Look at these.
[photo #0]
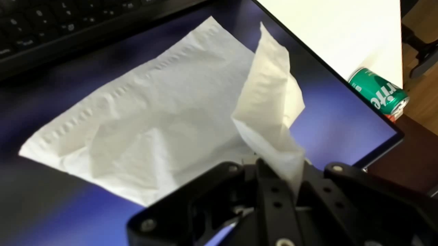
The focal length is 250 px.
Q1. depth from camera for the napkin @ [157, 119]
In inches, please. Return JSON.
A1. {"estimate_in": 8.0}

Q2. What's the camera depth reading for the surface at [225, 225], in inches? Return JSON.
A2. {"estimate_in": 4.6}

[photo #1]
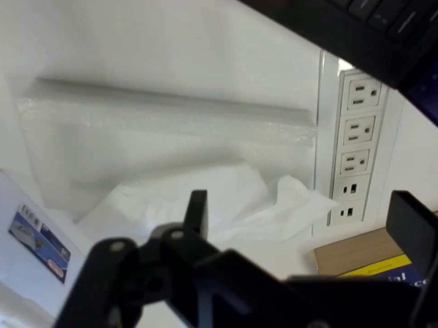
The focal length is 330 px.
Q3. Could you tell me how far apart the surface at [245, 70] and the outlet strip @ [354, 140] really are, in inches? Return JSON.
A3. {"estimate_in": 5.0}

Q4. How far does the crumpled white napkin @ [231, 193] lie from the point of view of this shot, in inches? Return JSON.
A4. {"estimate_in": 12.9}

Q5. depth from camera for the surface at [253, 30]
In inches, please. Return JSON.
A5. {"estimate_in": 9.4}

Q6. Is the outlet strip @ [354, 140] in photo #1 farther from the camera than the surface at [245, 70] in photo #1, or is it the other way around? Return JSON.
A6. {"estimate": "outlet strip @ [354, 140] in photo #1"}

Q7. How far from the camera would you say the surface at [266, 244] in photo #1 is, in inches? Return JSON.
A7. {"estimate_in": 15.8}

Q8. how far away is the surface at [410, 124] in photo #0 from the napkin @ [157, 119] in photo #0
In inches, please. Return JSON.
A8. {"estimate_in": 50.4}

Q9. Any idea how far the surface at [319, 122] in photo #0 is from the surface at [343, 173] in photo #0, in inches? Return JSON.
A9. {"estimate_in": 3.6}

